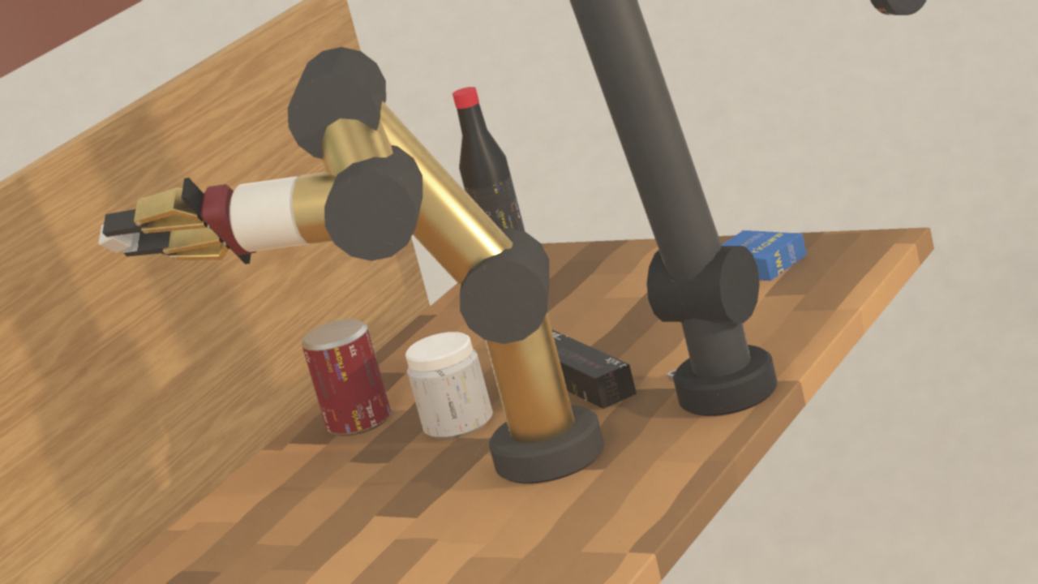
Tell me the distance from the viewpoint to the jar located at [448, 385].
Approximately 252 cm.
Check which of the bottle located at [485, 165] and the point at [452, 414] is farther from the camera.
The bottle located at [485, 165].
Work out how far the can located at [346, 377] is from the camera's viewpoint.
Approximately 259 cm.
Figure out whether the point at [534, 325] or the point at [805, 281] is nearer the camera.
The point at [534, 325].
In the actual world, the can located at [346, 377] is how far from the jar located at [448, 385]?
Approximately 13 cm.
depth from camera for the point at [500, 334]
Approximately 234 cm.
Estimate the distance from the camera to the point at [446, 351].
Approximately 252 cm.
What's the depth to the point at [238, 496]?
Approximately 254 cm.
